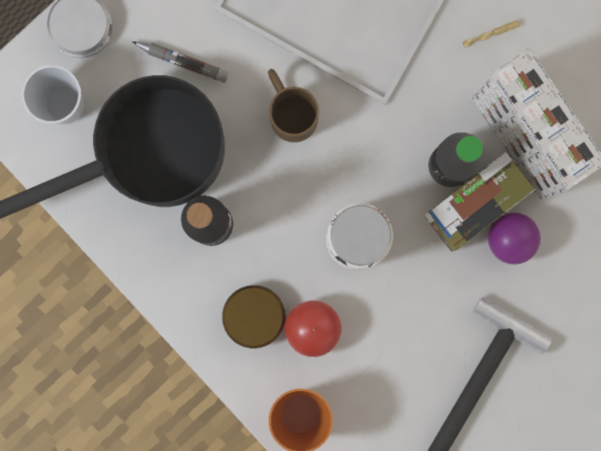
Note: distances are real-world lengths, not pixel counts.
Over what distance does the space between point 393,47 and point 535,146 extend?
290mm

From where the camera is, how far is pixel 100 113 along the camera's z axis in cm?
183.7

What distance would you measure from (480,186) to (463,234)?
0.220 ft

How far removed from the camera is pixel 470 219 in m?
1.85

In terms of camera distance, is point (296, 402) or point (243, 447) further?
point (243, 447)

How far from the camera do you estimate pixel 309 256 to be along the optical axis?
6.312 ft

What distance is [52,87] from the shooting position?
1.92 meters

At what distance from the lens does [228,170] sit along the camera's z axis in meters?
1.93

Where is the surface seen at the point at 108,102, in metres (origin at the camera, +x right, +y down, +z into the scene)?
(-0.251, -0.160, 1.842)

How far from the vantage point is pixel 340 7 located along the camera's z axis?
193.6 centimetres

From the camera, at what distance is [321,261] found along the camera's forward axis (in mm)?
1923

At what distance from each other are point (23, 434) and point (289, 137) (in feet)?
3.75

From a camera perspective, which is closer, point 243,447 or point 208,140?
point 208,140

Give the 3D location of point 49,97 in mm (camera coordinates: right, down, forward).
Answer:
(-344, -176, 1930)

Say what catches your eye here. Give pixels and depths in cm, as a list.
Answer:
- can (79, 26): 190.3 cm
- hammer (487, 365): 189.2 cm

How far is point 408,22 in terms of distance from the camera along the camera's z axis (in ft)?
6.35

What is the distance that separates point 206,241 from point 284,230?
0.570 feet
